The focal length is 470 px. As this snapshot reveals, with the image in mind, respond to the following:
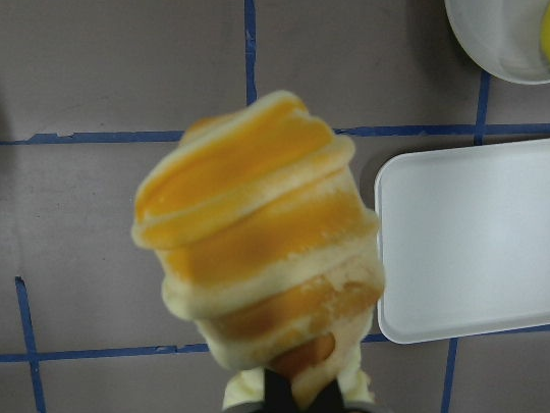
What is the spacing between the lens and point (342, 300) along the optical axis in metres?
0.13

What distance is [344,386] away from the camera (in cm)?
13.5

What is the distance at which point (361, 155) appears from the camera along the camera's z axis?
494 mm

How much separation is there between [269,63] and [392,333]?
33.4cm

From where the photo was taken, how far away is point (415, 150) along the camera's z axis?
499 millimetres

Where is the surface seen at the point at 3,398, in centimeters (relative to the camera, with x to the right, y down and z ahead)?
(-30.7, 21.7, 52.3)

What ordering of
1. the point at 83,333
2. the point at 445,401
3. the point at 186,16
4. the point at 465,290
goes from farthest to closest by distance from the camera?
the point at 445,401 → the point at 465,290 → the point at 83,333 → the point at 186,16

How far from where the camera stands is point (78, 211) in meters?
0.47

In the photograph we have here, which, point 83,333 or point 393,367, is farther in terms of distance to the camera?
point 393,367

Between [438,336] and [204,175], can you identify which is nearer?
[204,175]

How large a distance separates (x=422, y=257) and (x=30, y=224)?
1.374 ft

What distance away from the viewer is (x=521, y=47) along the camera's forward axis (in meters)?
0.47

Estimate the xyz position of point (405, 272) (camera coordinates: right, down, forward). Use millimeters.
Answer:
(148, 75, 535)

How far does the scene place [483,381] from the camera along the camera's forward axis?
1.933ft

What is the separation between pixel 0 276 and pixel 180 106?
0.850ft

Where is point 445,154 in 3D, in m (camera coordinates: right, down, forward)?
(0.180, -0.055, 0.501)

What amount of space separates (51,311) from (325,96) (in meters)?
0.37

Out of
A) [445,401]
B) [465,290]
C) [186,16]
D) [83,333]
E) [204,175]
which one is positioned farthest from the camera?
[445,401]

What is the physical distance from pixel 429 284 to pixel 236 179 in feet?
1.54

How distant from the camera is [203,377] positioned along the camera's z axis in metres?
0.54

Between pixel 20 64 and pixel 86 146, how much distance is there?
92 millimetres

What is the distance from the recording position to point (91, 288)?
498 mm

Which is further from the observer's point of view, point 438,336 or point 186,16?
point 438,336
